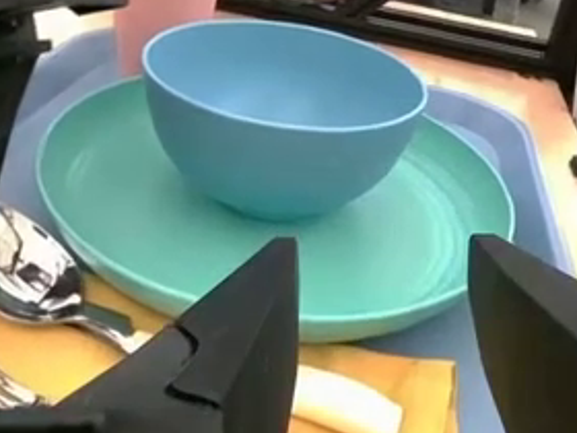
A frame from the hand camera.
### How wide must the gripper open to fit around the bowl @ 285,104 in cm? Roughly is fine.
~12 centimetres

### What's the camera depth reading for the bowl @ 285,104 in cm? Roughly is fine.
~42 centimetres

